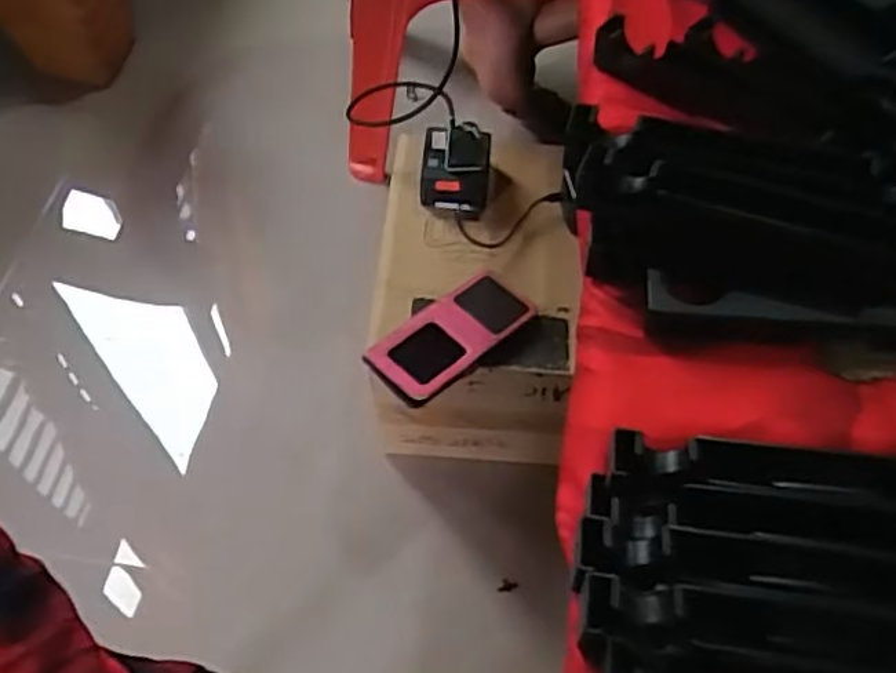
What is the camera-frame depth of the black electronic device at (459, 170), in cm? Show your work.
Edge pixels: (466, 122), (467, 219)
Physical size across the view ≈ 10.7 cm
Size in pixels = √((467 − 466)² + (219 − 122)²) = 97 px
Focal length ≈ 840 px
Distance from the camera = focal length × physical size ÷ size in pixels = 840 × 10.7 ÷ 97 = 92.7 cm
